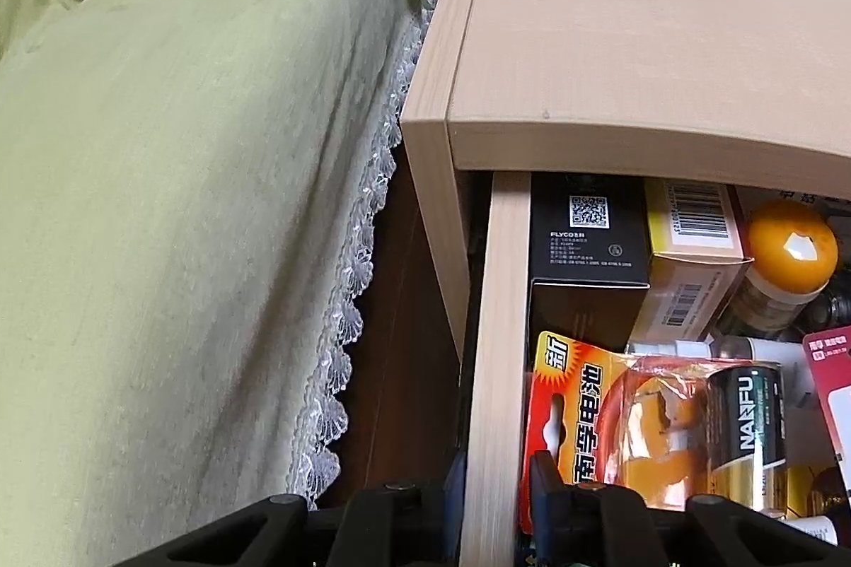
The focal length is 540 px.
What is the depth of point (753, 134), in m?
0.16
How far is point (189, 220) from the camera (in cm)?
26.8
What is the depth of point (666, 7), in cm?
19.6
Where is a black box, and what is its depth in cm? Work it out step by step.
Location: (588, 265)
Edges: (530, 260), (648, 263)
Size in pixels = √((648 - 530)² + (263 - 260)²) = 118 px
Real size ≈ 4.2 cm
Depth = focal length × real size / size in pixels = 540 × 4.2 / 118 = 19.2 cm
